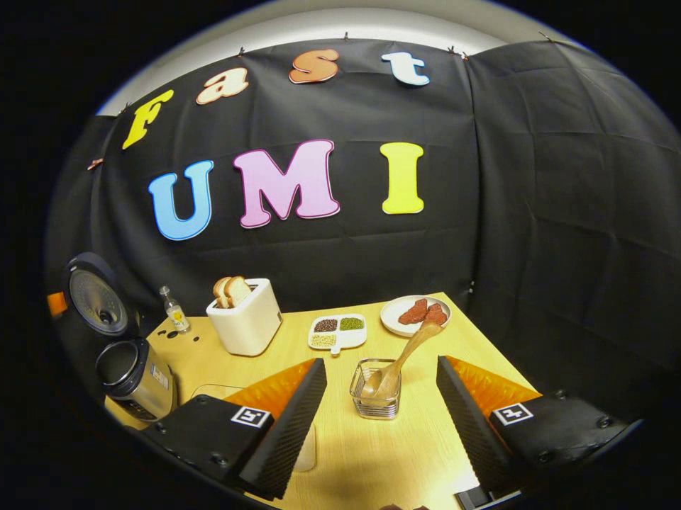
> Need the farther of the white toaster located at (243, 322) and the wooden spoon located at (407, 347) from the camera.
The white toaster.
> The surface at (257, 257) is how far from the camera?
I'd estimate 76.9 centimeters.
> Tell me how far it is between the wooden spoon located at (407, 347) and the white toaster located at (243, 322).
approx 38.2 centimeters
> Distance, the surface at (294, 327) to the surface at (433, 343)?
Approximately 39.5 centimeters.
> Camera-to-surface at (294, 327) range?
I'd say 63.5 centimeters.
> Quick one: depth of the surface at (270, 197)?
It's about 72.0 centimeters away.
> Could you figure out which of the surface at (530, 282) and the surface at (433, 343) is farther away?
The surface at (530, 282) sits farther back.
